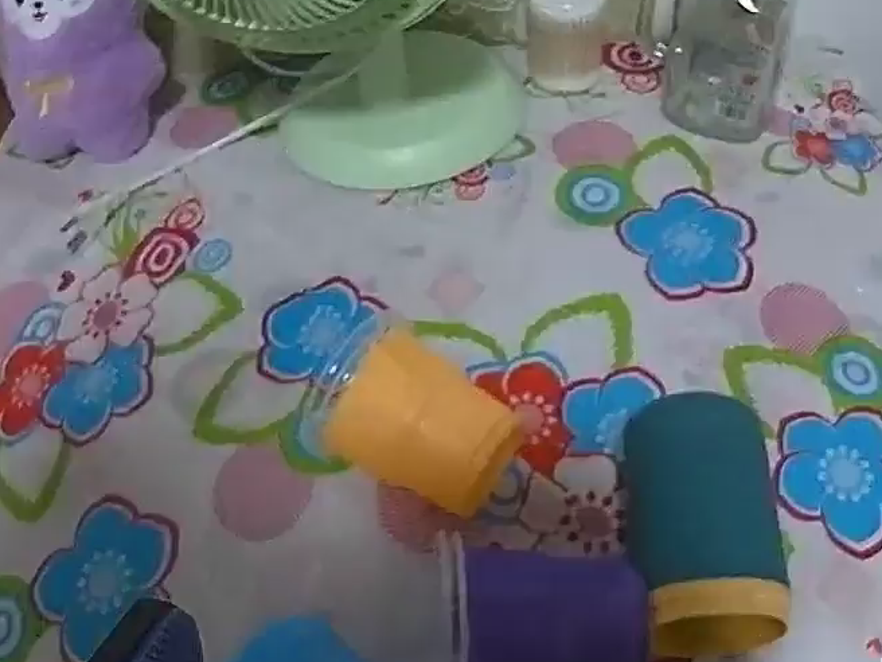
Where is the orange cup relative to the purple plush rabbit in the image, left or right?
right

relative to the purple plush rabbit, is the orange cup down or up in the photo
down

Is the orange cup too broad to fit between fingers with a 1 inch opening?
Yes.

